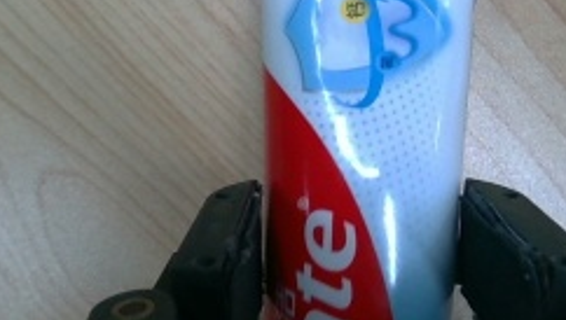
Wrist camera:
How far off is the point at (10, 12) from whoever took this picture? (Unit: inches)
Roughly 5.2 inches.
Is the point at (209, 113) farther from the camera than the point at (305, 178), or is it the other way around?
The point at (209, 113).
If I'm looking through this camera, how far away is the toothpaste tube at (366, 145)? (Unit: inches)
That's 3.2 inches.
